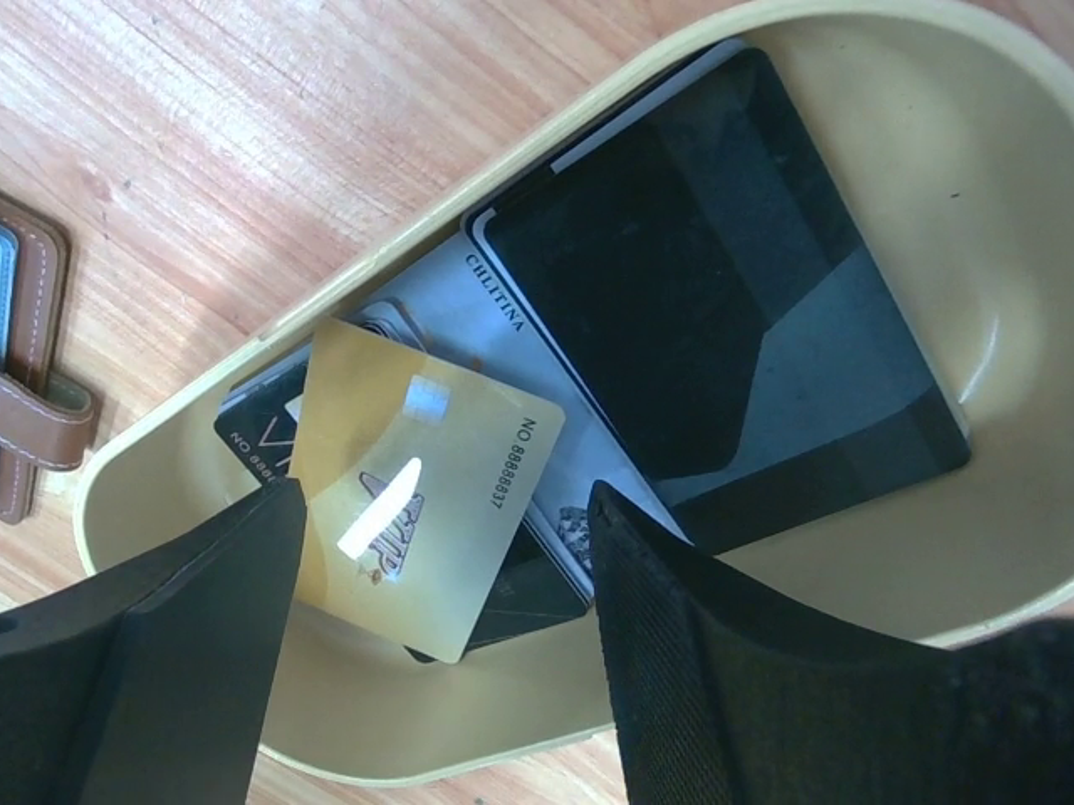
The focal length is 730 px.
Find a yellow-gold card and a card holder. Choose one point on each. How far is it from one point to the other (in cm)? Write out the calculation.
Yellow-gold card: pixel (427, 440), depth: about 15.5 cm
Card holder: pixel (31, 410), depth: about 18.1 cm
Gap in the image plane: about 10.1 cm
Depth gap = 18.1 - 15.5 = 2.6 cm
Total distance = sqrt(gap in the image plane^2 + depth gap^2) = sqrt(10.1^2 + 2.6^2) = 10.4 cm
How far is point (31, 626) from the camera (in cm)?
7.3
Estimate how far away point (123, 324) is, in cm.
17.7
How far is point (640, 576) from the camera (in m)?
0.096
